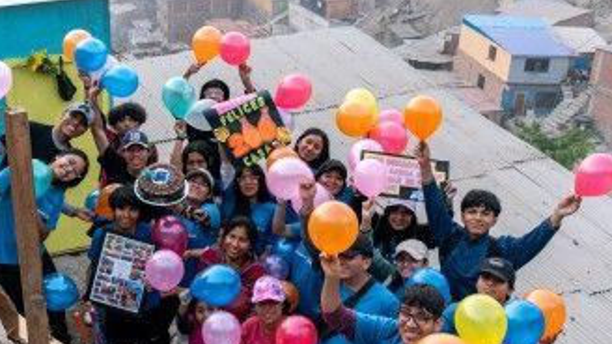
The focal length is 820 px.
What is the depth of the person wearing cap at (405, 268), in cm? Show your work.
Edges: (388, 285), (427, 247)
True size ≈ 33.8 cm
Size in the image = √((427 - 388)² + (285 - 247)²) = 54 px
Depth = focal length × true size / size in the image = 820 × 33.8 / 54 = 513.3 cm
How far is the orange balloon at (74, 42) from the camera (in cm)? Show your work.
Edges: (86, 30), (64, 60)
True size ≈ 30.3 cm
Size in the image = √((86 - 64)² + (60 - 30)²) = 37 px
Depth = focal length × true size / size in the image = 820 × 30.3 / 37 = 671.5 cm
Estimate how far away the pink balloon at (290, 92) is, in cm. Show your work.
Edges: (273, 92), (312, 92)
True size ≈ 31.1 cm
Size in the image = 312 - 273 = 39 px
Depth = focal length × true size / size in the image = 820 × 31.1 / 39 = 653.9 cm
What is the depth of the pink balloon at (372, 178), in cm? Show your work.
Edges: (370, 158), (370, 197)
True size ≈ 24.8 cm
Size in the image = 197 - 158 = 39 px
Depth = focal length × true size / size in the image = 820 × 24.8 / 39 = 521.4 cm
